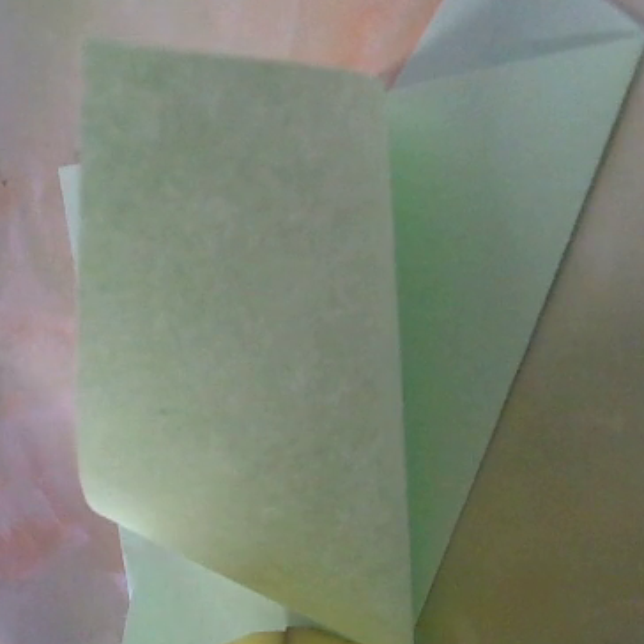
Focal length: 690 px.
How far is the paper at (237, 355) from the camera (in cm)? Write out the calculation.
Physical span: about 5.8 cm
Endpoints: (225, 58), (248, 587)
Apparent span = sqrt((248 - 225)^2 + (587 - 58)^2) = 529 px
Depth = focal length * physical span / apparent span = 690 * 5.8 / 529 = 7.6 cm
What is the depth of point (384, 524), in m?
0.073
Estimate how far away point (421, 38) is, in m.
0.060
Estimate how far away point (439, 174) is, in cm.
6.2
